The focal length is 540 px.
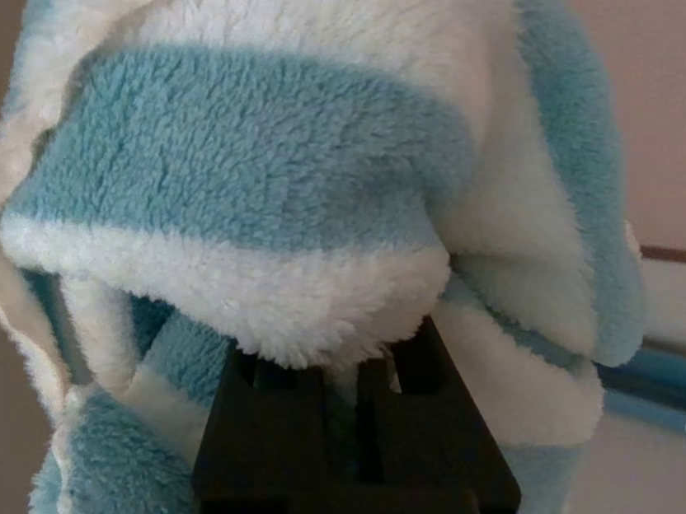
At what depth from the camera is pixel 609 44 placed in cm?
43.7

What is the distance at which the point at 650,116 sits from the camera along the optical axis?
466 mm

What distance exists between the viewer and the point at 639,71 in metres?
0.444

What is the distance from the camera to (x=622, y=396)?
0.564 metres

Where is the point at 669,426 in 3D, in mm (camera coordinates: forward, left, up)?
(556, -309, -162)

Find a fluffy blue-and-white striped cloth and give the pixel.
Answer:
[274,170]

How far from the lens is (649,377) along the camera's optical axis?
588mm

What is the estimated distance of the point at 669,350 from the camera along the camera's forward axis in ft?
1.945

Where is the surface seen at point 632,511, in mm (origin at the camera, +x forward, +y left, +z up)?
(516, -256, -227)

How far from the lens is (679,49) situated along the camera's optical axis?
0.426 meters

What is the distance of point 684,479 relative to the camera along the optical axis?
53.1cm
